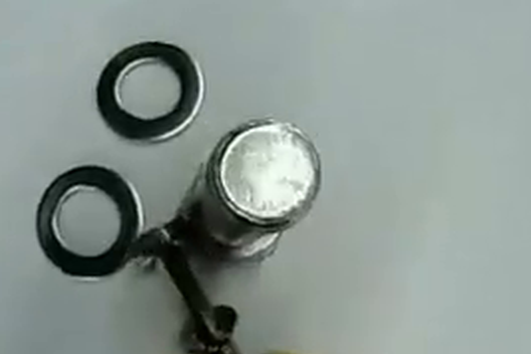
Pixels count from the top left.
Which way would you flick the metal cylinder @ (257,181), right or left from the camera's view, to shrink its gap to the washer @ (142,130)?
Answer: left
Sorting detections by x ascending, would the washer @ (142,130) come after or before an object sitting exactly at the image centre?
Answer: before
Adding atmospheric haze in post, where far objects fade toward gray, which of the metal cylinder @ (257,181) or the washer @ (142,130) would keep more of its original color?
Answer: the metal cylinder
